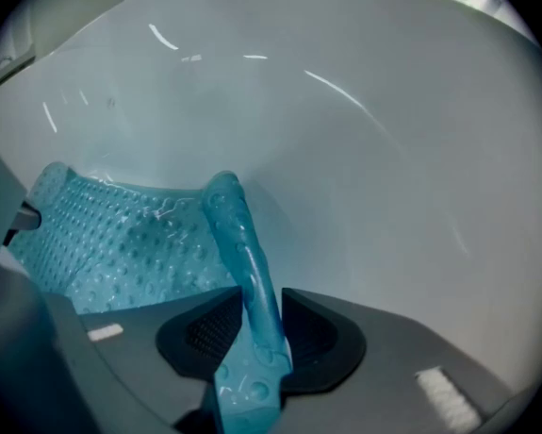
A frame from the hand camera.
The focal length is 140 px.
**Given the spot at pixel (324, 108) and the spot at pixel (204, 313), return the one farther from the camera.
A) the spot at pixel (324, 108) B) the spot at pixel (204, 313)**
A

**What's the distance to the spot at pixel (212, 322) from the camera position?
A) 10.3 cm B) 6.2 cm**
B

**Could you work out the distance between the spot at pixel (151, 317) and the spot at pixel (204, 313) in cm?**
2.4 cm.

